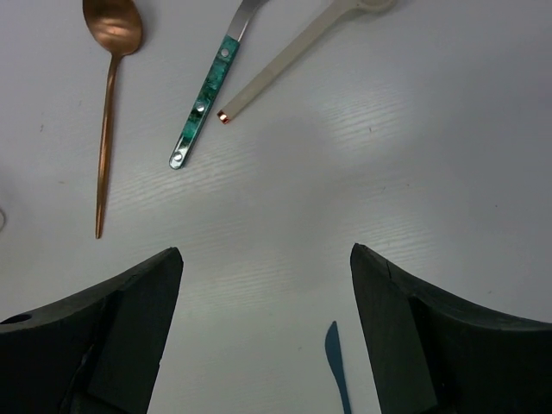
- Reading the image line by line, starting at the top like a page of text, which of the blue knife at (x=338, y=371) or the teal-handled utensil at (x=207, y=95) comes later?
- The blue knife.
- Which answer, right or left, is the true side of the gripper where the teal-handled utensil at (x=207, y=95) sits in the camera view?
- Left.
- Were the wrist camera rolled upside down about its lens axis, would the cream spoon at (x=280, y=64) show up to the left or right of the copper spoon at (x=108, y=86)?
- Left.
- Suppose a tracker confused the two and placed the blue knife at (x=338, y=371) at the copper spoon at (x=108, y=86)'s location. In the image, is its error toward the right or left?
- Left.
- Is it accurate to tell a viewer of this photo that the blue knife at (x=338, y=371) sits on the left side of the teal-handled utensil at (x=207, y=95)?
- No.
